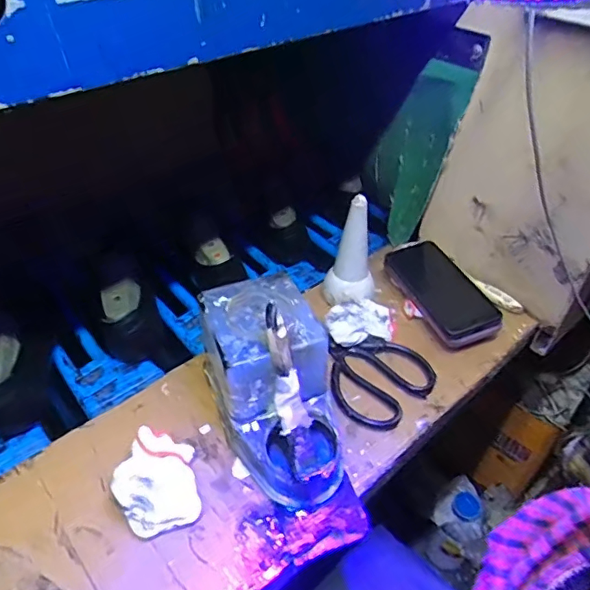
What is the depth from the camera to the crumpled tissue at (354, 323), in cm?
60.0
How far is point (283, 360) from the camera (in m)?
0.419
